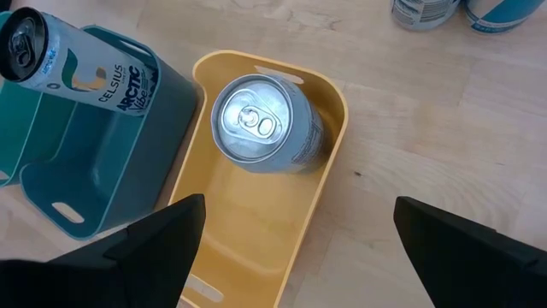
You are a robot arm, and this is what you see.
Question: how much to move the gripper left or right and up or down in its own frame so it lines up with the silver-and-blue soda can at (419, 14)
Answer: Go 10.9 cm right and 8.6 cm up.

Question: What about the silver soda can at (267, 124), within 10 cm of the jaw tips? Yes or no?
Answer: yes

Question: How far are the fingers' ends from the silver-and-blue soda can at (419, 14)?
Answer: It measures 21.0 cm.

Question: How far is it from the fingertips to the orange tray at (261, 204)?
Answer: My estimate: 18.7 cm.

